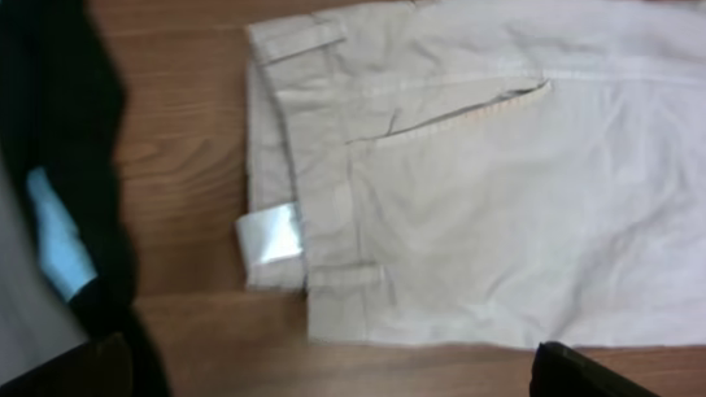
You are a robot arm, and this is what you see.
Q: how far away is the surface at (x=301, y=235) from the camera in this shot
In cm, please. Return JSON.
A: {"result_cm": 29.2}
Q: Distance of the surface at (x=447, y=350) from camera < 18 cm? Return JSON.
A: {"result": false}
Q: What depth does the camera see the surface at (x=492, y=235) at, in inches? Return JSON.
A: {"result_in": 12.6}
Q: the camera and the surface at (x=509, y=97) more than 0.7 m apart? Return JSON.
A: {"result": false}
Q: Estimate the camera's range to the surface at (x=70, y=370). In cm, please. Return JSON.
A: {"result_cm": 7.1}
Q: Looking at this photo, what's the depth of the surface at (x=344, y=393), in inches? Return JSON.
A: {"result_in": 13.4}
